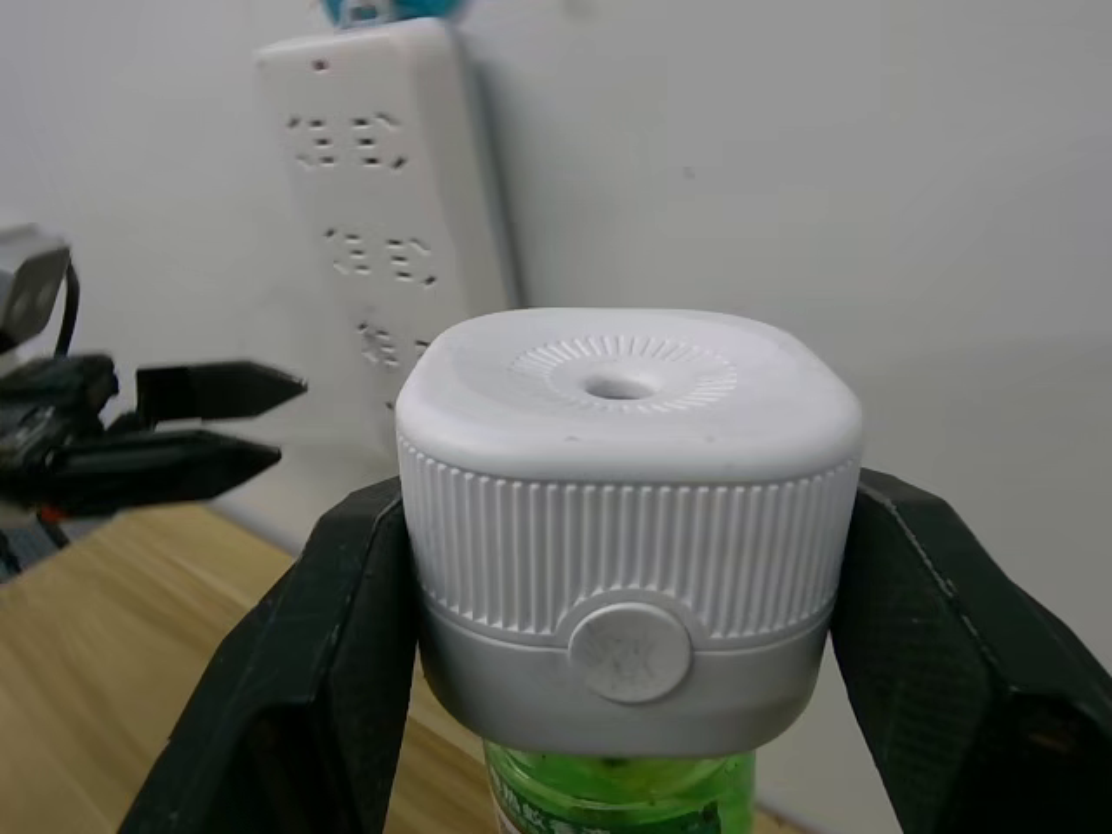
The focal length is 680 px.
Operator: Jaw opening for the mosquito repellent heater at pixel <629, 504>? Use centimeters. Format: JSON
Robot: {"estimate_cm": 4.8}
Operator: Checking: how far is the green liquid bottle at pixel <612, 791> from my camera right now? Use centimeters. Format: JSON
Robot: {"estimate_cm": 8.3}
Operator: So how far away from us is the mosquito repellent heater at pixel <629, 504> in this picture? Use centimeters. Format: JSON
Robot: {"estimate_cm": 6.7}
